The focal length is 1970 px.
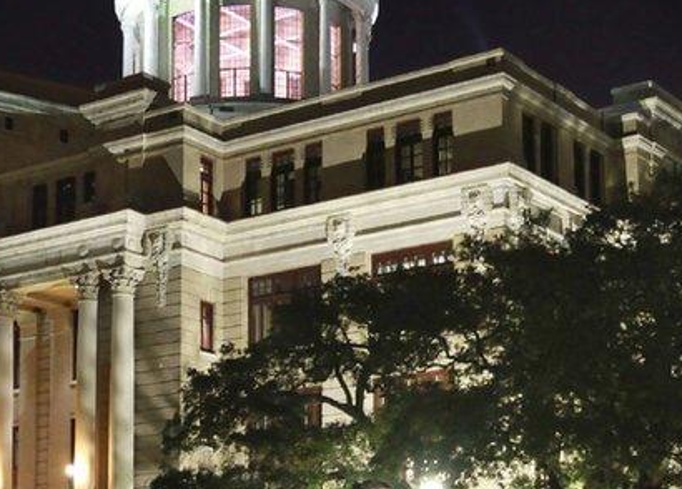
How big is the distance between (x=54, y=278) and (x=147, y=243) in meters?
4.53

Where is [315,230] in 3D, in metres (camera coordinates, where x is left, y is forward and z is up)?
(1.00, 76.32, 0.55)

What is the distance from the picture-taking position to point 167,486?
56.2 meters

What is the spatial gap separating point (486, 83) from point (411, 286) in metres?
25.9

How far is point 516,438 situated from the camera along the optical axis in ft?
148

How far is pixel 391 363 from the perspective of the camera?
48358mm

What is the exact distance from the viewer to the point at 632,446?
43.6m

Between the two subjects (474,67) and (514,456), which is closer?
(514,456)

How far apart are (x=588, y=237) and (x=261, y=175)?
33.7 m

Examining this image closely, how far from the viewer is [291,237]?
77029 mm

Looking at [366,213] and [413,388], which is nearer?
[413,388]

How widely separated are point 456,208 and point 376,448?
89.6 feet

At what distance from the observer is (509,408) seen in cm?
4501

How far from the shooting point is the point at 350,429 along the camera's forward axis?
47.7 metres

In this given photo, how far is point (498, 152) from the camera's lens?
239 ft

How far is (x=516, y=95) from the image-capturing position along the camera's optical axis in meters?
74.7

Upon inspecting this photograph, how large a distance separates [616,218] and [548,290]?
11.4 ft

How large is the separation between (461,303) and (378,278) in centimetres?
360

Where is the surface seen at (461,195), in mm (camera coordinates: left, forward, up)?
(-4411, 72517, 1803)

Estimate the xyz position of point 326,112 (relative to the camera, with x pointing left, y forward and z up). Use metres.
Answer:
(0.56, 78.23, 5.26)

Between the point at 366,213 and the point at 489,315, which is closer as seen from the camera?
the point at 489,315
